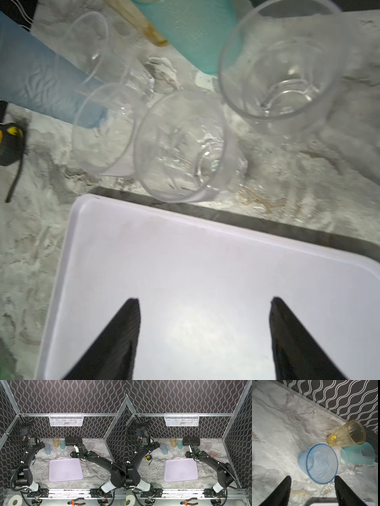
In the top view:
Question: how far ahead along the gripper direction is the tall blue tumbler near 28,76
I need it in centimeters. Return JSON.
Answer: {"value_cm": 23.9}

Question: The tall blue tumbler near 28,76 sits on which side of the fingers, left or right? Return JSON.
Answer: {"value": "left"}

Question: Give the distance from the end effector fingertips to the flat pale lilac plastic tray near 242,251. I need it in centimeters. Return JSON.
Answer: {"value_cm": 13.7}

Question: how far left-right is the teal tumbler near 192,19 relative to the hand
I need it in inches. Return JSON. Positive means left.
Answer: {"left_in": 0.5}

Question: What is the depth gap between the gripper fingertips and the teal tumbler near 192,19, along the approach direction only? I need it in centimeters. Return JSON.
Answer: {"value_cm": 17.0}

